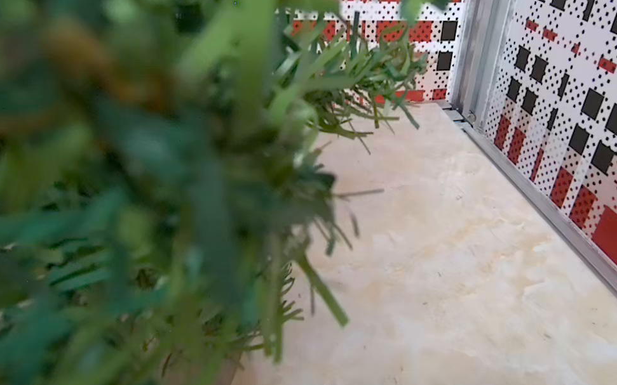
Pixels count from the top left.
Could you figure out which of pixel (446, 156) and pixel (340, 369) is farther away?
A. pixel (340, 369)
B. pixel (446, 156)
B.
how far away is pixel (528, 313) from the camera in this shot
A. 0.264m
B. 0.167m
A.
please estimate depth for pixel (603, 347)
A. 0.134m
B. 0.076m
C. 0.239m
C.
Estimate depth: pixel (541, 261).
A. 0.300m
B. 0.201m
A.
